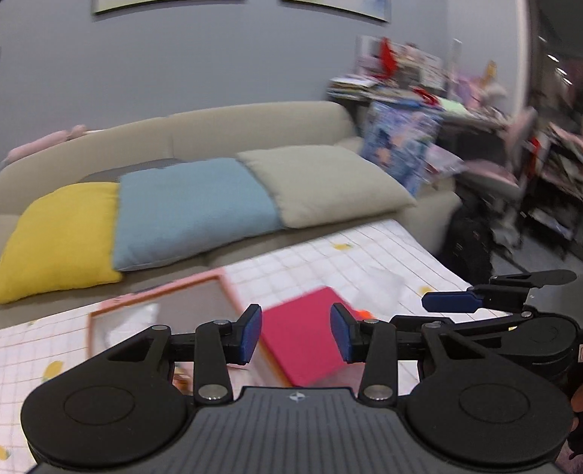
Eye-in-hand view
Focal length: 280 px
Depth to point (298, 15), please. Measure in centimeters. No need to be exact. The depth is 118 centimeters.
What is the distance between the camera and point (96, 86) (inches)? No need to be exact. It's 37 inches away.
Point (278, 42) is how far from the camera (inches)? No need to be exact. It's about 48 inches away.
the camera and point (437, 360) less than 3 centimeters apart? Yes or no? No
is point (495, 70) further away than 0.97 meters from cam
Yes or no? Yes
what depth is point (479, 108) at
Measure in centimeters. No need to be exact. Somewhere near 160 centimeters.
